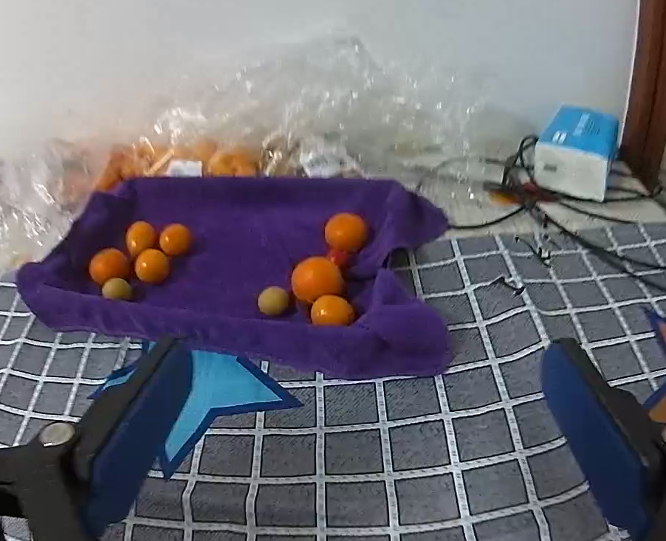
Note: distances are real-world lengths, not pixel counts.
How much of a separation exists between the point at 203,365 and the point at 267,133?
32.0 centimetres

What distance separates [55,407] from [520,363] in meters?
0.369

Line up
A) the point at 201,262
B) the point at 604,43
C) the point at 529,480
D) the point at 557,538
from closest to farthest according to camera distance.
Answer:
the point at 557,538, the point at 529,480, the point at 201,262, the point at 604,43

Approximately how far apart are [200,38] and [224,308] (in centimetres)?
37.6

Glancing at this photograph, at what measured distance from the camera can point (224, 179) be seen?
1.627 ft

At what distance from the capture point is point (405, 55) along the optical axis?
53.6 centimetres

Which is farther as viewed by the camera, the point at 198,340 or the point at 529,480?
the point at 198,340

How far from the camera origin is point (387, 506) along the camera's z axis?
0.250 meters

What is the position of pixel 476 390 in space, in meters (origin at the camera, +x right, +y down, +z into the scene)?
(0.099, 0.086, 0.303)

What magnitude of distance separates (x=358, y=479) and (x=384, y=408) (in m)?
0.057

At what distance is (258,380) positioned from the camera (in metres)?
0.334

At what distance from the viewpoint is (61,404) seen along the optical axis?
1.054ft

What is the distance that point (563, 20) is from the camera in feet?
1.572

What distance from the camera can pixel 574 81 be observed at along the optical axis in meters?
0.532

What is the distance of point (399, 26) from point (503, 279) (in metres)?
0.351

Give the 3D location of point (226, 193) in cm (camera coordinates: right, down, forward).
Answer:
(-12.1, -8.5, 49.8)

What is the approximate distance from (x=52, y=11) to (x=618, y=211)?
80.9cm

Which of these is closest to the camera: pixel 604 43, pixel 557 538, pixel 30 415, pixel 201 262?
pixel 557 538

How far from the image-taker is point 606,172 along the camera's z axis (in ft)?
1.388

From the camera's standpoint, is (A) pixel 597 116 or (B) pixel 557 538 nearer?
(B) pixel 557 538

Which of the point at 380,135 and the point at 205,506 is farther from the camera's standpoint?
the point at 380,135

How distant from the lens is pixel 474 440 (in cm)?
27.3

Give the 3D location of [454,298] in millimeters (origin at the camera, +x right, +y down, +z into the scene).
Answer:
(101, 25, 373)
